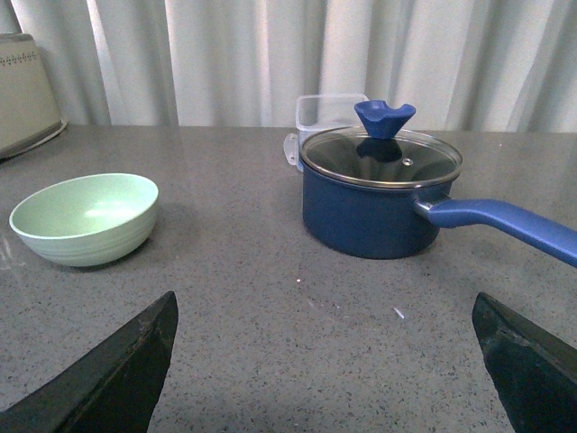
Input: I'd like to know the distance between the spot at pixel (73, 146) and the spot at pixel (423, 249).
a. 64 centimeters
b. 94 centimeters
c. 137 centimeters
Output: a. 64 centimeters
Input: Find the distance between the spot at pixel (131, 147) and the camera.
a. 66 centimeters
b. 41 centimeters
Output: a. 66 centimeters
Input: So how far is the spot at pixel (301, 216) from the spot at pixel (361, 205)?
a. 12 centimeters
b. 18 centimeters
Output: a. 12 centimeters
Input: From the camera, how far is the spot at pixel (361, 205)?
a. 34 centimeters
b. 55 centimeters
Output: a. 34 centimeters
